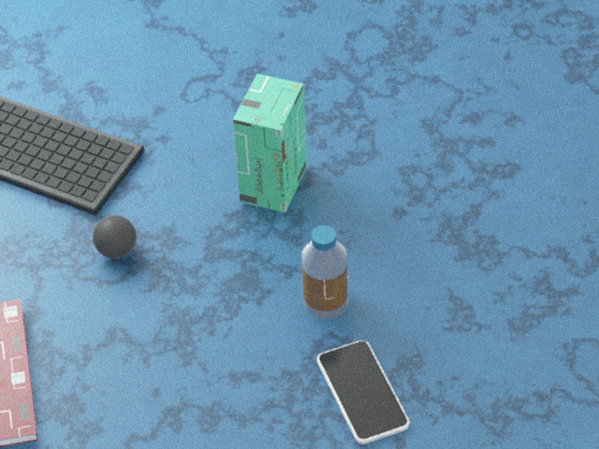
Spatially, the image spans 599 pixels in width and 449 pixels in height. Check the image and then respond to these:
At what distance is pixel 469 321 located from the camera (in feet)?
7.275

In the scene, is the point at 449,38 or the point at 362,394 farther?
the point at 449,38

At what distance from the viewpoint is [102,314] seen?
7.358 feet

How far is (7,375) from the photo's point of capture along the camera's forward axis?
216.6 centimetres

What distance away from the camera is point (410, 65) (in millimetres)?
2526

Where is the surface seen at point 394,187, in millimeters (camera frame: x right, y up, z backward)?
(127, 49, -2372)

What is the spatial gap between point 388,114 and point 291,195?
20.6 cm

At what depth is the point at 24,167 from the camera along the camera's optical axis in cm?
239.3

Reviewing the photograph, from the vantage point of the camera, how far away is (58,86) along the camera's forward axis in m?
2.521

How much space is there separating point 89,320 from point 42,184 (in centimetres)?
23.6

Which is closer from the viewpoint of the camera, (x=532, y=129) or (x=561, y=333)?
(x=561, y=333)

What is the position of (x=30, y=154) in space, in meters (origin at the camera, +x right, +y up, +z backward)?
(-0.365, 0.095, -2.410)

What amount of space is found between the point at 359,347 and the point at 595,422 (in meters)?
0.300

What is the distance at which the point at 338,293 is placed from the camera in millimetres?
2197

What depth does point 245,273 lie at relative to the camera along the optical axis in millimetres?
2280

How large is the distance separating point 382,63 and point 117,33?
0.391 metres
